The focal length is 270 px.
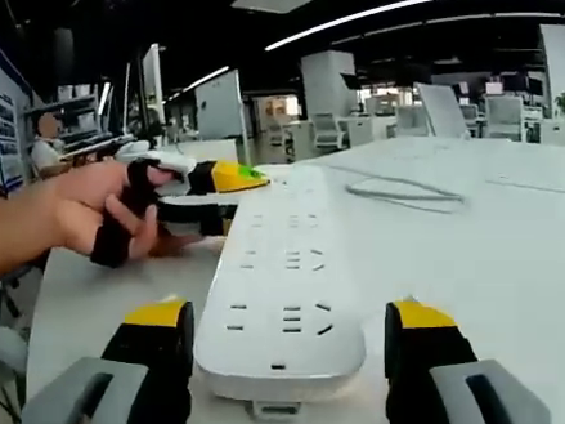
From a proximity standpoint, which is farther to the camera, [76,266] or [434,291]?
[76,266]

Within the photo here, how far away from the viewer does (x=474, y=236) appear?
0.215 metres

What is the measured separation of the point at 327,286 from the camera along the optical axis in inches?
4.55

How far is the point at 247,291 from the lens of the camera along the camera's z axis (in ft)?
0.377

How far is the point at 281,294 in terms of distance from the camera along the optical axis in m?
0.113

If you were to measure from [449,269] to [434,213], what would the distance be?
12.2 cm

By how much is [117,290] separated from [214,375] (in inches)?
6.70

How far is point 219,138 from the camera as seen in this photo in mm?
2618

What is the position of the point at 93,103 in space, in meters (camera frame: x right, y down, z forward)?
(-3.269, -1.738, 3.535)

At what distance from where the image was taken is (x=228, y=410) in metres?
0.099

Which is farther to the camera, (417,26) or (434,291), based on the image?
(417,26)

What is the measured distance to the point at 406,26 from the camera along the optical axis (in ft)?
13.028

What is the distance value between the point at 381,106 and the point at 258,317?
5.672 metres

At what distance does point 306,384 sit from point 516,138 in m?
3.107

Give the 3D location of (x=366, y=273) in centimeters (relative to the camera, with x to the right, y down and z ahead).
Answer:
(6.4, 4.9, 19.9)

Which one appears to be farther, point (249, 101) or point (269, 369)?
point (249, 101)

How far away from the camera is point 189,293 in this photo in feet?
0.651

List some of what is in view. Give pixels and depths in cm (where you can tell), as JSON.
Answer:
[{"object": "cable", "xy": [399, 191]}, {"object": "white tabletop", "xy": [547, 257]}, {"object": "power strip", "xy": [288, 280], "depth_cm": 12.1}]
